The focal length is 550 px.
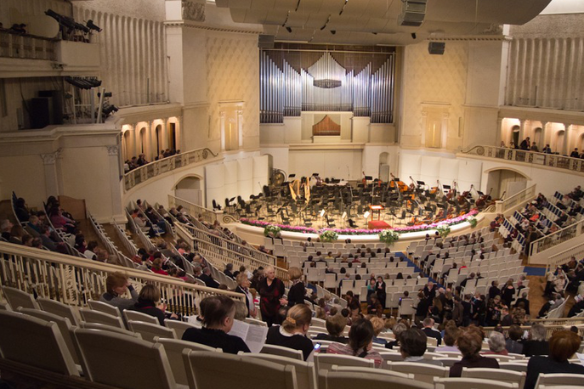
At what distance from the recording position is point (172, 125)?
82.3 ft

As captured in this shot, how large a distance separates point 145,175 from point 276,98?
12.2 metres

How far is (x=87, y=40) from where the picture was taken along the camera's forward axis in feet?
58.2

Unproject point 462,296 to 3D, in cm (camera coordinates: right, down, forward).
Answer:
(404, 242, 1289)

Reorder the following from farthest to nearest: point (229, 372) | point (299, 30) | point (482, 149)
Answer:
point (482, 149) > point (299, 30) > point (229, 372)

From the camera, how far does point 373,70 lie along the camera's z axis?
105 feet

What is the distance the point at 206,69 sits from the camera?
26281 millimetres

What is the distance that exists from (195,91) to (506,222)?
48.3 ft

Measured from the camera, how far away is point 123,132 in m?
21.6

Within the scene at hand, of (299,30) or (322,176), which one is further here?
(322,176)

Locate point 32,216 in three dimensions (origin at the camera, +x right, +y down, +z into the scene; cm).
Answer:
(-531, 43, 1170)

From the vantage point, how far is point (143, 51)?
2295cm

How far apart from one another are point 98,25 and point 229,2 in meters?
6.18

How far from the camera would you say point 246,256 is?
54.8 feet

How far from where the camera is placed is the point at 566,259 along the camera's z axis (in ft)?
58.9

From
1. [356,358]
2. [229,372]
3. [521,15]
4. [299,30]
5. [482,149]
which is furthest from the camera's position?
[482,149]

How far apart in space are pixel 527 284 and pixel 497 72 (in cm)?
1586

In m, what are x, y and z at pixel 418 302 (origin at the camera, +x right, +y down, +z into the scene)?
(2.88, 2.46, 12.46)

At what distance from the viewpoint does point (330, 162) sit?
32.4 metres

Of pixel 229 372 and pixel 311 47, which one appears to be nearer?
pixel 229 372

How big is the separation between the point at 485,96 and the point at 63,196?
2147 cm

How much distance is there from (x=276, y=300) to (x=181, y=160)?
16.1m
